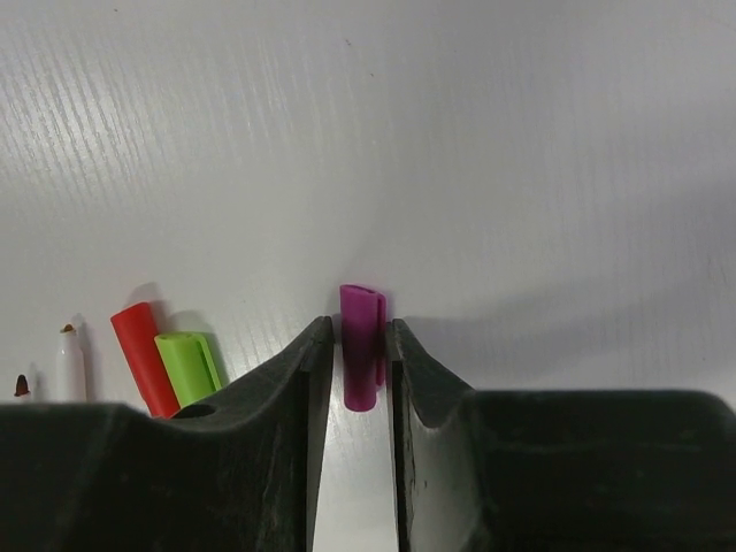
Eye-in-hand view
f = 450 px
(1) To keep the green cap seen at <185, 350> from colliding with the magenta cap seen at <361, 304>, which sideways direction in the image should it not be moved, left or right?
Options: right | left
Solution: right
(2) To shift a digital zoom from framing the green cap seen at <185, 350> to framing the magenta cap seen at <361, 304>, which horizontal direction must the view pan in the image, left or right?
Options: right | left
Solution: right
